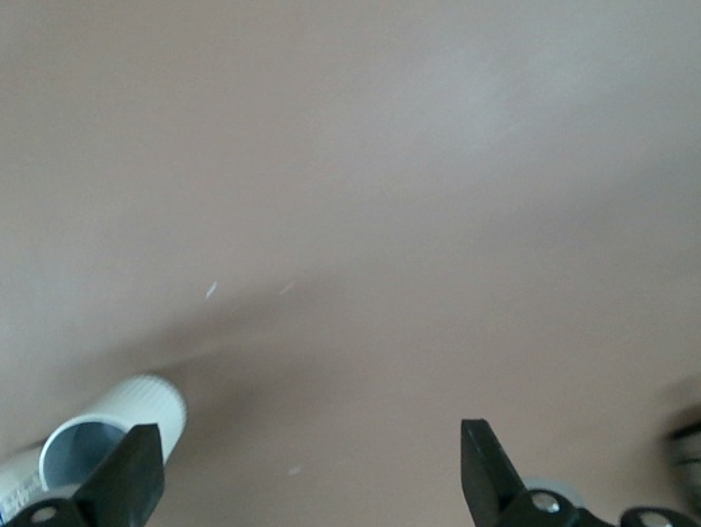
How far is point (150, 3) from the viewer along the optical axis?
1.361 ft

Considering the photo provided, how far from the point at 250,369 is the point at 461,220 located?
231 mm

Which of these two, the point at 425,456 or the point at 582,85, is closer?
the point at 582,85

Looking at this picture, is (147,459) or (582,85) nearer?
(147,459)

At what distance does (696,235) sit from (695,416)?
171 millimetres

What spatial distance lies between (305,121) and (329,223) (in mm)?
90

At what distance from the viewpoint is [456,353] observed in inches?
18.29

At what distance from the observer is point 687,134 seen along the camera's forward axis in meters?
0.445

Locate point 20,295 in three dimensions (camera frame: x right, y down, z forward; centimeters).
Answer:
(-29.1, 2.8, 44.3)

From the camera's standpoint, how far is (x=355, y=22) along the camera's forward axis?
42.3 cm

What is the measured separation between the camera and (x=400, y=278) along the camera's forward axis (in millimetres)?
454

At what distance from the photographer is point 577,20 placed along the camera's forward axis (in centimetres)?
42.9

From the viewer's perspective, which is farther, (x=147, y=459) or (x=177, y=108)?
(x=177, y=108)

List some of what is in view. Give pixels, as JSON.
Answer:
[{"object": "cup", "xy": [115, 428]}]

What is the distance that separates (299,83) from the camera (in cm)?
42.8

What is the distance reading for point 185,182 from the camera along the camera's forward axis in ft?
1.429

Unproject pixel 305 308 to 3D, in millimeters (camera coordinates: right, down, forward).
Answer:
(-40, 40, 454)

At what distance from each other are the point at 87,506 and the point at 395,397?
37.4 centimetres
